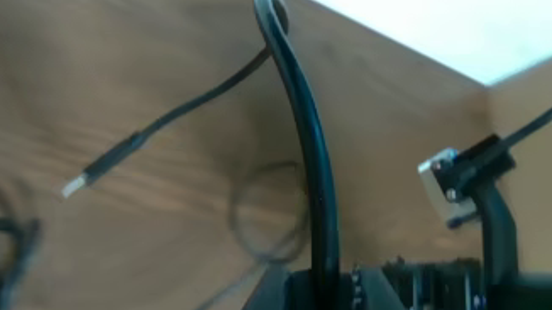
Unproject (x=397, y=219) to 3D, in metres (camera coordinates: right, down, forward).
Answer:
(0.174, 0.091, 0.785)

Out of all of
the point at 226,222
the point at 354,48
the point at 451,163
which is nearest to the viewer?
the point at 451,163

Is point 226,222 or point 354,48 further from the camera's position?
point 354,48

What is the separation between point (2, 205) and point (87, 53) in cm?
16.8

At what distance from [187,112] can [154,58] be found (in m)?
0.068

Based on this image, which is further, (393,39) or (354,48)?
(393,39)

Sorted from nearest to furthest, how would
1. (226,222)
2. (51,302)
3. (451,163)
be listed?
(451,163) → (51,302) → (226,222)

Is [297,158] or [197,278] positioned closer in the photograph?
[197,278]

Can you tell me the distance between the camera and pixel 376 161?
0.792 meters

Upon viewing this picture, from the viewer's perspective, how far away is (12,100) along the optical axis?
0.495m

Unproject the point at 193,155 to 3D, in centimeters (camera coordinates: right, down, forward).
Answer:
(-8.6, -0.1, 59.8)

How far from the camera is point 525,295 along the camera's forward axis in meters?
0.264

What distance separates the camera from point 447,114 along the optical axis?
968 mm

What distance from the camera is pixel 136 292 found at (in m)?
0.518

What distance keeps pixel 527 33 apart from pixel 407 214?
400 mm

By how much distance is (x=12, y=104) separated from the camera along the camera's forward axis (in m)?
0.494

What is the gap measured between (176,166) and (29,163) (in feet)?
0.465

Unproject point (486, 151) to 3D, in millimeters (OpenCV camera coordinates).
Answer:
(117, -2, 296)

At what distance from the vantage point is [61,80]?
0.529m

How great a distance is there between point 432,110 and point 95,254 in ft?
2.070

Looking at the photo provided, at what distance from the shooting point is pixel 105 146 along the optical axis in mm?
538

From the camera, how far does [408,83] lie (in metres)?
0.915
